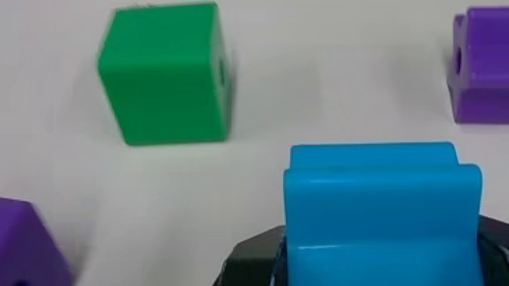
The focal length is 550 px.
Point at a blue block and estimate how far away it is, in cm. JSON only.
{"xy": [385, 233], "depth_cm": 8.5}
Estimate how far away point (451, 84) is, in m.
0.183
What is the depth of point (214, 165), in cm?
16.3
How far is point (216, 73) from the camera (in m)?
0.156
